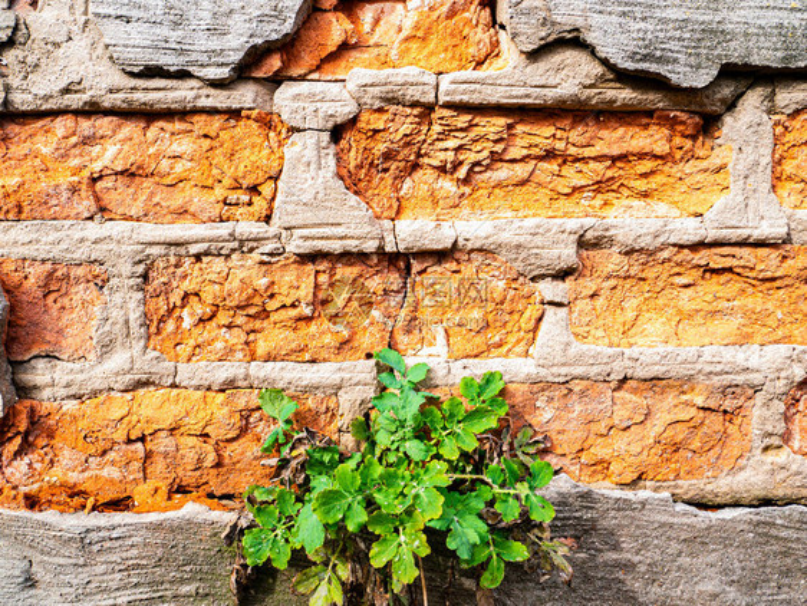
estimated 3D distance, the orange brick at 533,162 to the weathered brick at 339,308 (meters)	0.16
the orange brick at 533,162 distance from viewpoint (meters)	0.45
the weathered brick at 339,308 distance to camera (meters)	0.46
